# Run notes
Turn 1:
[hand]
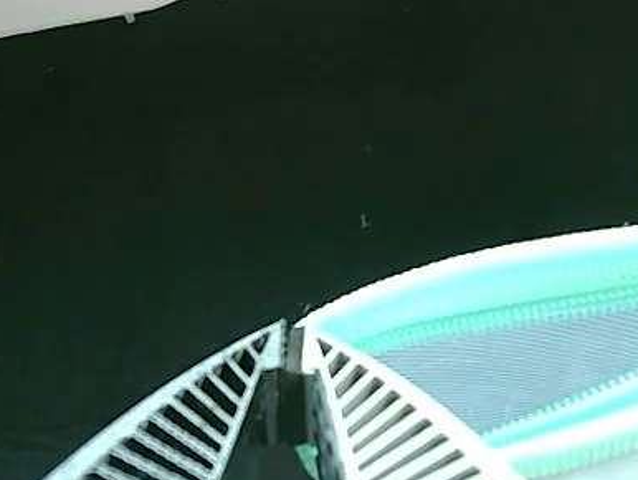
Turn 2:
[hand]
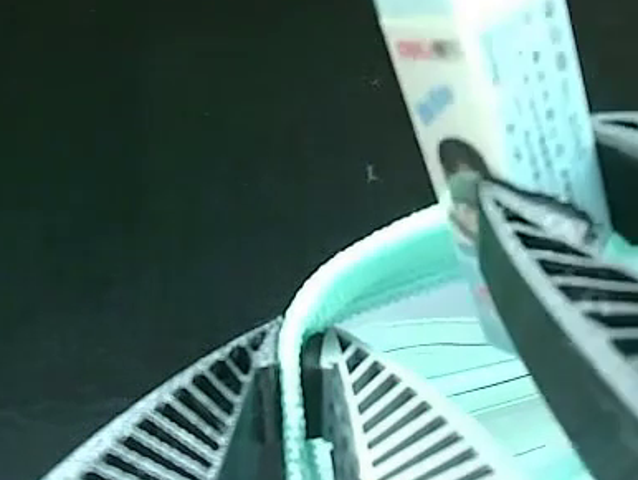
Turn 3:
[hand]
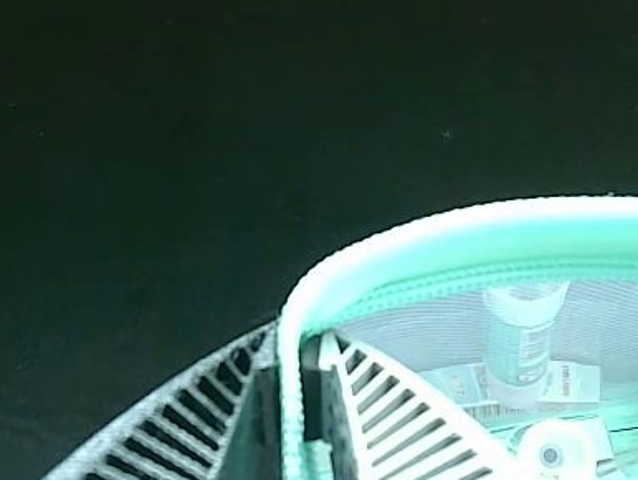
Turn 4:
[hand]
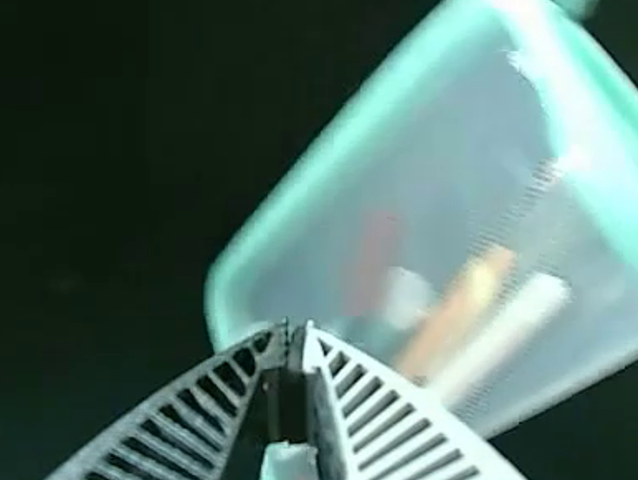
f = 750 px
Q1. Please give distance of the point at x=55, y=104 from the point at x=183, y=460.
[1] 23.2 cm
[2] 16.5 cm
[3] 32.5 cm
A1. 3

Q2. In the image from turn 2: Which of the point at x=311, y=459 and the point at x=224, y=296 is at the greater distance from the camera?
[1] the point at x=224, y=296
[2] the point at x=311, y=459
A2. 1

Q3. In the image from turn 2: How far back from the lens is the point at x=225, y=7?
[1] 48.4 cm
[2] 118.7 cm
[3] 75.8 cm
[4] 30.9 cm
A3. 4

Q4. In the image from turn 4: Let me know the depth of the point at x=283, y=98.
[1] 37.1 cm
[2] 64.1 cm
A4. 1

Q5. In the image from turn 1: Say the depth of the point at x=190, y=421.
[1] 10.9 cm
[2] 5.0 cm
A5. 1

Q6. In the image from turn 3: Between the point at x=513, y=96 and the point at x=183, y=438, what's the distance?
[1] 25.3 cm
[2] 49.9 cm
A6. 1

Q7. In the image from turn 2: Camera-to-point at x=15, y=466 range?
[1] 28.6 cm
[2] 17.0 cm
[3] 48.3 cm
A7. 1

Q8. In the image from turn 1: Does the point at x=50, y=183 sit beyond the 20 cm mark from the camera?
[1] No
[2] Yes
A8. 2

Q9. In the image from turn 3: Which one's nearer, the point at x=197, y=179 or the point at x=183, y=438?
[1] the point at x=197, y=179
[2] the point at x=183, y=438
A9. 2

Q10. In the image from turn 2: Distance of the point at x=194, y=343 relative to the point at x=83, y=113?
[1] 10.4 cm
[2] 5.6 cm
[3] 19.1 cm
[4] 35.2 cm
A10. 1

